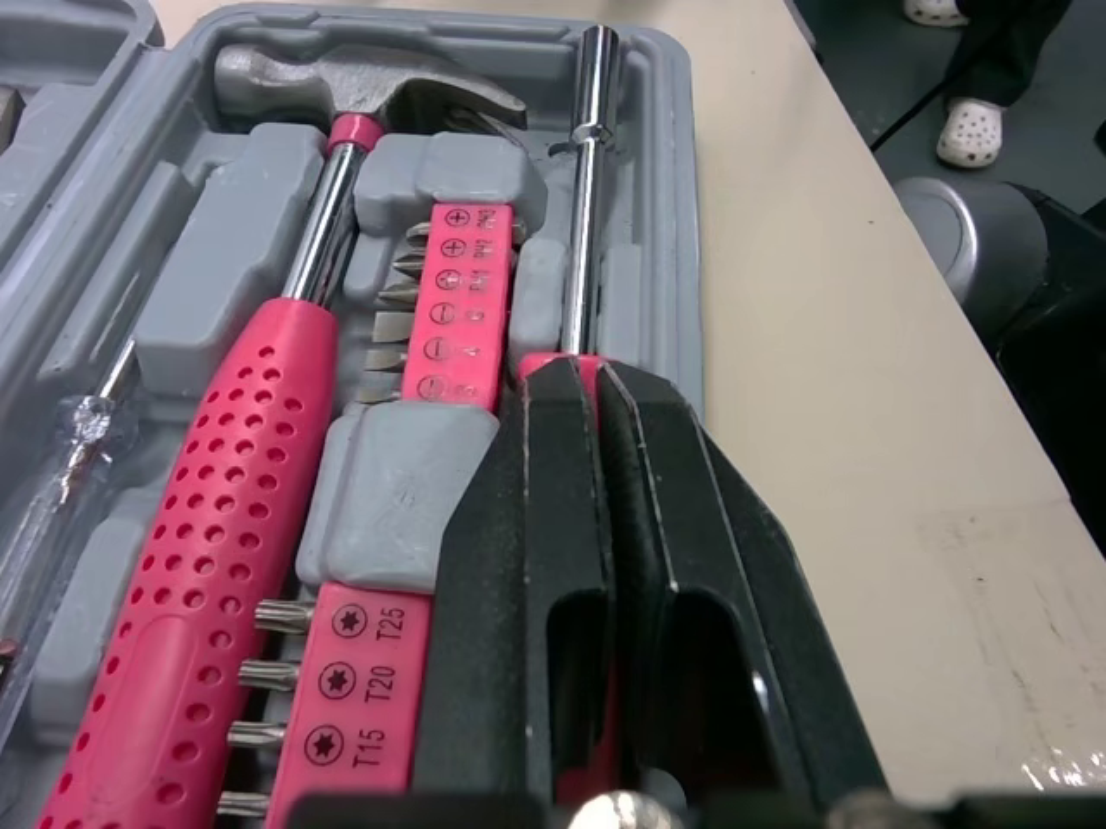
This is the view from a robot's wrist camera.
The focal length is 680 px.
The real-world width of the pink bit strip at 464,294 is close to 1.6 centimeters.
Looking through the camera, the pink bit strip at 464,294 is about 11.6 centimeters away.
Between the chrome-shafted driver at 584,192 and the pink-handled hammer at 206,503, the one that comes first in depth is the pink-handled hammer.
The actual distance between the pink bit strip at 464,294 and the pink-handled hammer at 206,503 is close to 5.2 centimeters.
